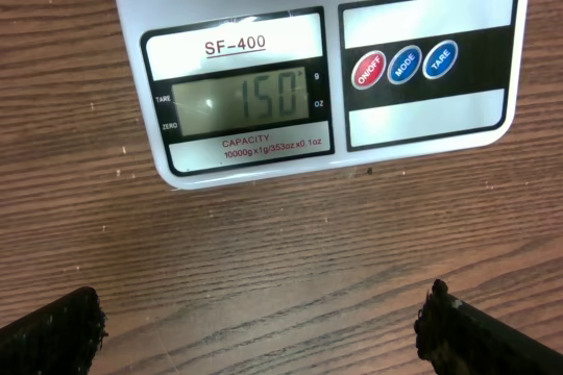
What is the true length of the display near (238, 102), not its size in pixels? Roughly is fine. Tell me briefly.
close to 5 centimeters
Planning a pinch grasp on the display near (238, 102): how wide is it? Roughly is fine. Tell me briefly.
I'd put it at 2 centimeters.
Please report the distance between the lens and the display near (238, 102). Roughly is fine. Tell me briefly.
The depth is 13 centimeters.
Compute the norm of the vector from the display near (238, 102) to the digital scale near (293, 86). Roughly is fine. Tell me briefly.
Just about 2 centimeters.
